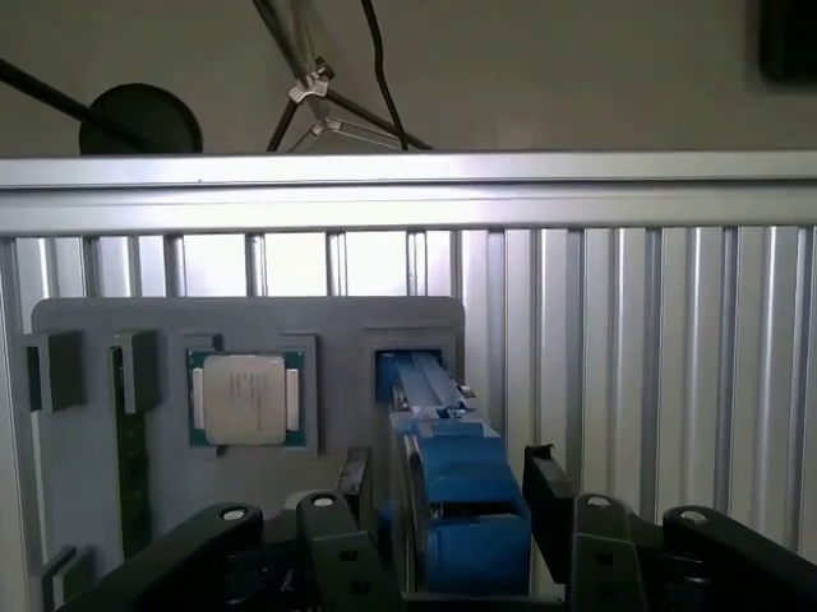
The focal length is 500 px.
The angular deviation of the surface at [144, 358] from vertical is 7°.
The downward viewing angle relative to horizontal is 86°.
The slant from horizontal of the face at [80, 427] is 3°.
